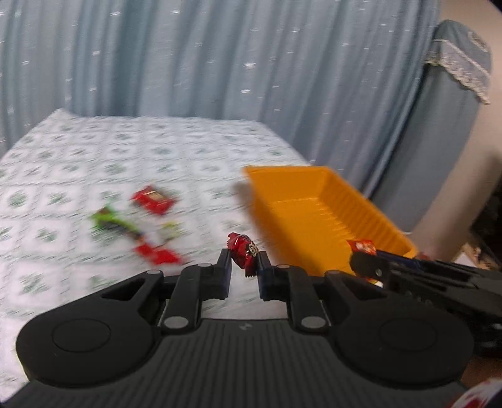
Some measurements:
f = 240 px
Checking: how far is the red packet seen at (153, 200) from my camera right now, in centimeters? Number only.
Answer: 34.4
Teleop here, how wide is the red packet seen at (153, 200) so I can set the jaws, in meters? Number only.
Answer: 0.041
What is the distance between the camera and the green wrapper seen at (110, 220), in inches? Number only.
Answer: 11.1
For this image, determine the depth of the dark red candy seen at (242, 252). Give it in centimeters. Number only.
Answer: 14.8
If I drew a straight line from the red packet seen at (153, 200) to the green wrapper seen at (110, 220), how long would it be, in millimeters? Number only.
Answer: 80
